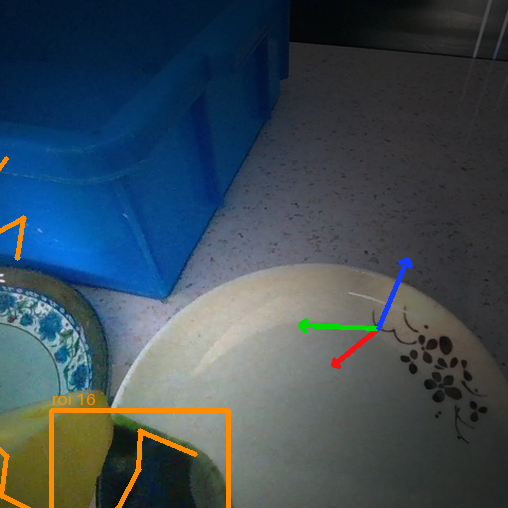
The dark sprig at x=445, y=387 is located 4.0 inches from the end effector's fingertips.
